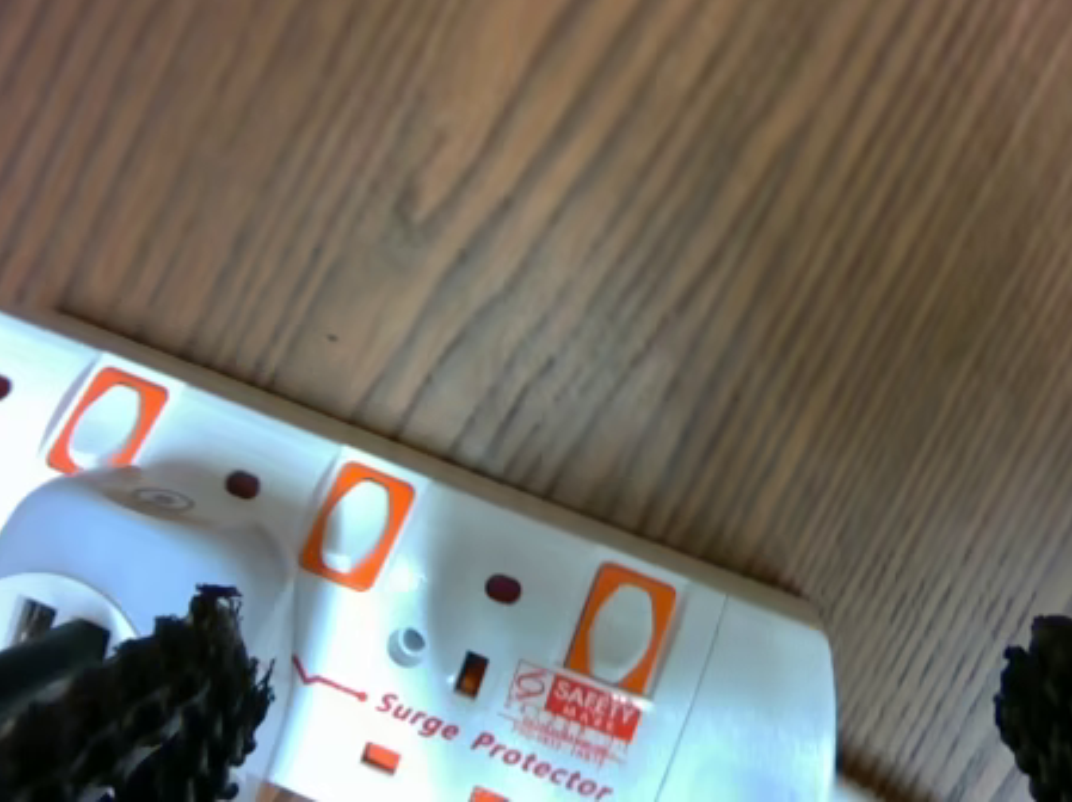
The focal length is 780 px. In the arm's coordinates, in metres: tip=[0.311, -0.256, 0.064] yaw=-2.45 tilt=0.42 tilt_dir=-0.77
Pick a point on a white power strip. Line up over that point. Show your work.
White power strip: at (531, 659)
Where the gripper would land: (665, 536)
Error right in the picture ≈ -0.024 m
Error up in the picture ≈ -0.019 m
Picture right, in the arm's axes = (cos(yaw), sin(yaw)) = (cos(-2.45), sin(-2.45)) = (-0.770, -0.638)
Picture up, in the arm's axes = (-sin(yaw), cos(yaw)) = (0.638, -0.770)
Move = error right · picture right + error up · picture up = -0.024 · (-0.770, -0.638) + (-0.019) · (0.638, -0.770) = (0.006, 0.030) m
Target = tip + move = (0.311, -0.256) + (0.006, 0.030) = (0.317, -0.226) m
Distance to move = √(0.006² + 0.030²) = 0.031 m
Lined up already (within 0.02 m)? 0.031 ≥ 0.02, so no
